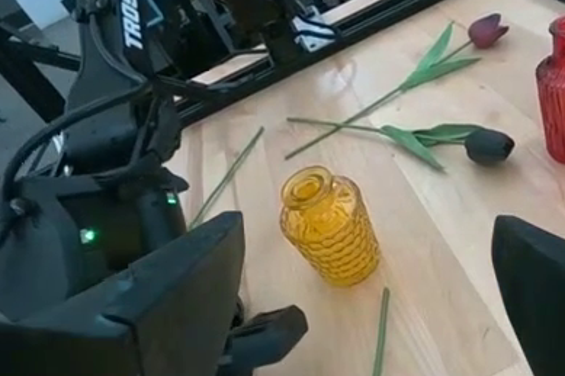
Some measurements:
Input: Suppose the image is cut down the middle and the two halves trade places. Would the green leaf at pixel (398,134) then sit in the left-hand half?
Output: yes
Input: To remove the green leaf at pixel (398,134) from the shot by discarding one half, right or left, which half goes?
Output: right
